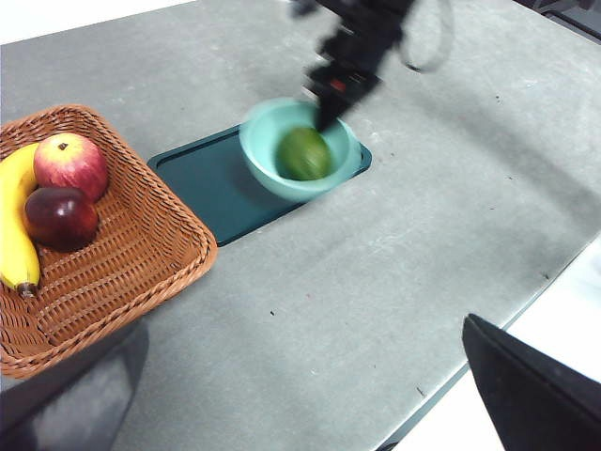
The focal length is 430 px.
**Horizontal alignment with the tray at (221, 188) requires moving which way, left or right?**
left

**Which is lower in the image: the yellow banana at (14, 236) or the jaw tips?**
the jaw tips

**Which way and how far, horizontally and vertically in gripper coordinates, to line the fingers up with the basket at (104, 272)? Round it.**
left: 20 cm, then down: 12 cm

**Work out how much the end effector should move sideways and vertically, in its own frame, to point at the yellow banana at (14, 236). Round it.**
left: 27 cm, then down: 8 cm

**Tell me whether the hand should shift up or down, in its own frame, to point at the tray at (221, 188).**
down

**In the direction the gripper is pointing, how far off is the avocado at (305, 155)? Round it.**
40 cm

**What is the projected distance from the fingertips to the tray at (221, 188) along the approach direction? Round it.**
40 cm

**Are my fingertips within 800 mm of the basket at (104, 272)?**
yes

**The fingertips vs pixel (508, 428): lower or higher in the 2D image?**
higher

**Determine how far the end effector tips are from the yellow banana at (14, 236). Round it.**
39 cm

